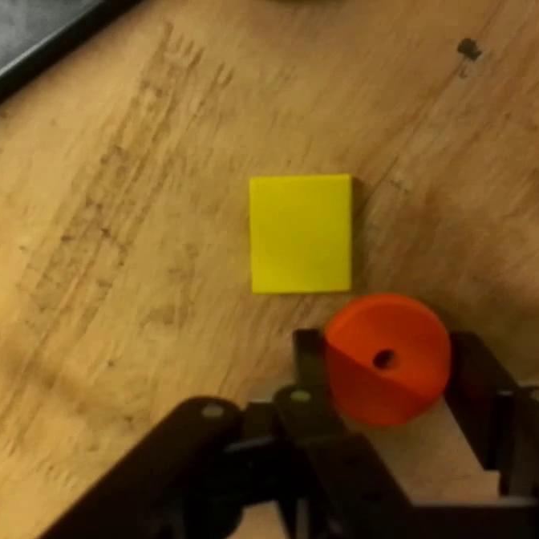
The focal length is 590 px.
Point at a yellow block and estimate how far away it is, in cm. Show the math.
Position in the image: (301, 233)
Opposite edges: (300, 176), (300, 293)
Span in the image = 293 − 176 = 117 px
True span ≈ 3.2 cm
Distance from the camera = focal length × true span ÷ span in the image = 590 × 3.2 ÷ 117 = 16.1 cm
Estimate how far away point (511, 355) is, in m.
0.181
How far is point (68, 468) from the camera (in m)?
0.184
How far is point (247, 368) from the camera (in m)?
0.179
